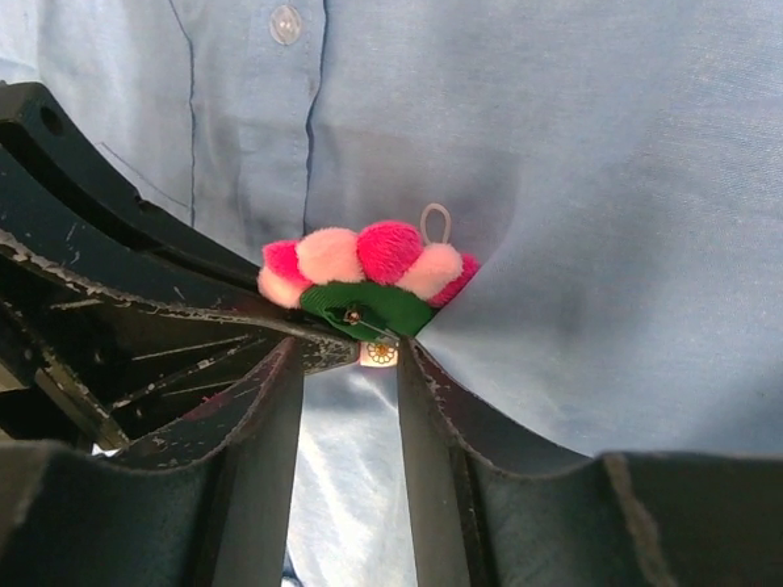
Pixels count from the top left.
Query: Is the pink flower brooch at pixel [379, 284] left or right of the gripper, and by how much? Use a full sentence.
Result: Laterally, the pink flower brooch at pixel [379, 284] lies away from the gripper tips by 0.8cm to the right.
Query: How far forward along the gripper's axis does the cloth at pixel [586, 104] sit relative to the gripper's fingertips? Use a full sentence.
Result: The forward offset of the cloth at pixel [586, 104] from the gripper's fingertips along the approach axis is 3.7cm.
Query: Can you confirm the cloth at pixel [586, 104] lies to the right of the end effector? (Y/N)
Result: Y
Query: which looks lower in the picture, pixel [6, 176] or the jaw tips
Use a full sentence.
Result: The jaw tips are lower in the picture.
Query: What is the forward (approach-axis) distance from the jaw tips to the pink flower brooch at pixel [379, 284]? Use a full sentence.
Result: Ignoring sideways offset, the pink flower brooch at pixel [379, 284] is ahead of the fingertips along the gripper's axis by 1.1cm.
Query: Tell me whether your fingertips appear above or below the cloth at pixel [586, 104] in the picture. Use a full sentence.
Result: In the picture, the fingertips are below the cloth at pixel [586, 104].
